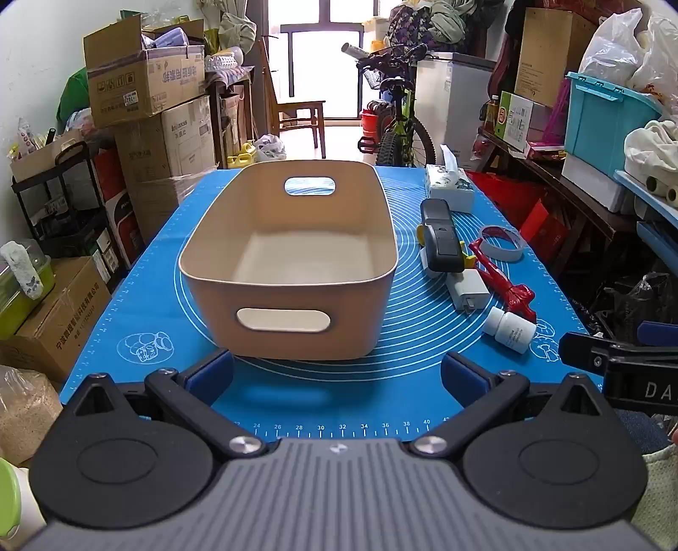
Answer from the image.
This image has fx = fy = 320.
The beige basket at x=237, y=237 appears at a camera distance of 438 millimeters.
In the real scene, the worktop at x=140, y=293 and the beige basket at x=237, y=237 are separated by 171 millimeters, point to point.
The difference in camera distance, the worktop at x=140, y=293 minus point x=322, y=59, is -2322 millimeters.
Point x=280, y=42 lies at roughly 2513 millimeters from the camera.
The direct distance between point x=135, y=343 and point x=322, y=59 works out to 3346 millimeters.
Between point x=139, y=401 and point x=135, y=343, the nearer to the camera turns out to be point x=139, y=401.
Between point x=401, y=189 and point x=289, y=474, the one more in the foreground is point x=289, y=474.
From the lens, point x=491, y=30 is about 1514 millimeters away.
